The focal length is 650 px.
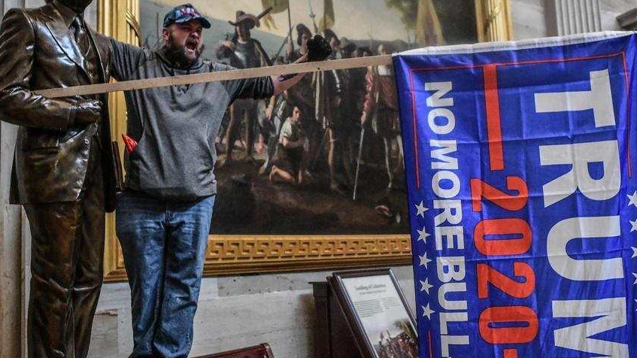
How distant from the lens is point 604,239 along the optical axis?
2.48 metres

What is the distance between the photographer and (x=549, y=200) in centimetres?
252

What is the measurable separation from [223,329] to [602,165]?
11.0 ft

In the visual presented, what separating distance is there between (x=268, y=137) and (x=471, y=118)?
122 inches

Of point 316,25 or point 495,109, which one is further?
point 316,25

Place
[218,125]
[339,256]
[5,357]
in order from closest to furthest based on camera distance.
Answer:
[218,125], [5,357], [339,256]

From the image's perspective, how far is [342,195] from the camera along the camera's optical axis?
19.6 ft

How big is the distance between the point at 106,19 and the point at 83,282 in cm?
249

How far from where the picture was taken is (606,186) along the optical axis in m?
2.50

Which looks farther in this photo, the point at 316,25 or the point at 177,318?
the point at 316,25

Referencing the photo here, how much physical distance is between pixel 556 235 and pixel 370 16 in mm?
4505

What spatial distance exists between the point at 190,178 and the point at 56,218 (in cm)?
53

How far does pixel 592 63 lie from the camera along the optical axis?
257cm

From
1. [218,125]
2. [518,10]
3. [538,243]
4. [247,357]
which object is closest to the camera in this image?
[538,243]

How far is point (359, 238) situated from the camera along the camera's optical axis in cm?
597

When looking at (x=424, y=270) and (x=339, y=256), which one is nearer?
(x=424, y=270)

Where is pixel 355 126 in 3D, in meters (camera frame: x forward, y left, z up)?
(6.22, -0.36, 0.50)

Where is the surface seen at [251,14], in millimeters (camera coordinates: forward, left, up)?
(5653, 576, 1425)

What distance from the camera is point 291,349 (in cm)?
550

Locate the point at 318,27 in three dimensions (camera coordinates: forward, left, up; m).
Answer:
(6.11, 0.00, 1.43)

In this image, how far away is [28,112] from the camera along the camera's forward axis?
2.46 meters

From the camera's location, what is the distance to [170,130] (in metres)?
2.76

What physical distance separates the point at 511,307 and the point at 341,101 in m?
3.90
